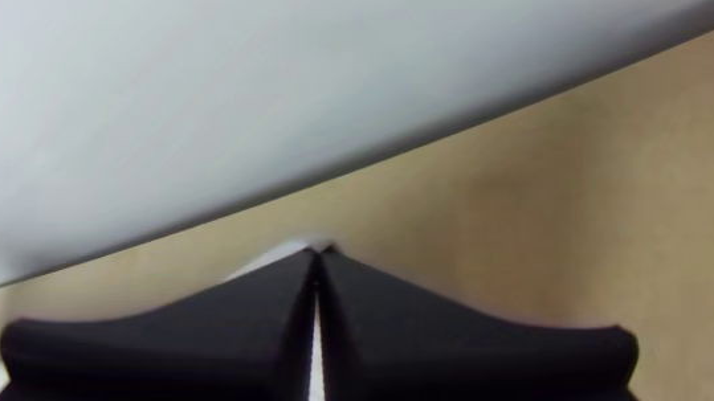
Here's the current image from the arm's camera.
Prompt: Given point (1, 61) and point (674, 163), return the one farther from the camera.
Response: My answer is point (1, 61).

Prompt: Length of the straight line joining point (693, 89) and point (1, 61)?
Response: It comes to 0.406 m.

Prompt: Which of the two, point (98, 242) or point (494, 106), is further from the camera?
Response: Farther: point (98, 242)

